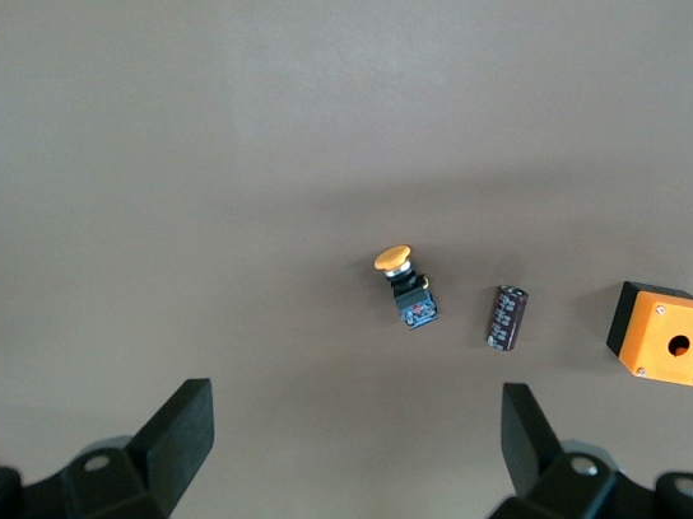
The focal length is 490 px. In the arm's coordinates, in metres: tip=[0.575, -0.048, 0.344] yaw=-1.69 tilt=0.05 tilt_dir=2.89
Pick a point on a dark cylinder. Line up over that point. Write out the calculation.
Dark cylinder: at (508, 317)
Where the gripper would land: (382, 217)
Error right in the picture ≈ 0.126 m
Error up in the picture ≈ -0.100 m
Picture right, in the arm's axes = (cos(yaw), sin(yaw)) = (cos(-1.69), sin(-1.69)) = (-0.119, -0.993)
Picture up, in the arm's axes = (-sin(yaw), cos(yaw)) = (0.993, -0.119)
Move = error right × picture right + error up × picture up = 0.126 × (-0.119, -0.993) + (-0.100) × (0.993, -0.119) = (-0.114, -0.113) m
Goal = tip + move = (0.575, -0.048) + (-0.114, -0.113) = (0.461, -0.161) m
Length of the move = √((-0.114)² + (-0.113)²) = 0.161 m
Lined up before moving (within 0.02 m)? 0.161 ≥ 0.02, so no
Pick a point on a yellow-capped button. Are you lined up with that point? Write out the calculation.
Yellow-capped button: at (405, 285)
Where the gripper would land: (382, 217)
Error right in the picture ≈ 0.022 m
Error up in the picture ≈ -0.065 m
Picture right, in the arm's axes = (cos(yaw), sin(yaw)) = (cos(-1.69), sin(-1.69)) = (-0.119, -0.993)
Picture up, in the arm's axes = (-sin(yaw), cos(yaw)) = (0.993, -0.119)
Move = error right × picture right + error up × picture up = 0.022 × (-0.119, -0.993) + (-0.065) × (0.993, -0.119) = (-0.067, -0.014) m
Goal = tip + move = (0.575, -0.048) + (-0.067, -0.014) = (0.508, -0.062) m
Length of the move = √((-0.067)² + (-0.014)²) = 0.068 m
Lined up (within 0.02 m)? 0.068 ≥ 0.02, so no
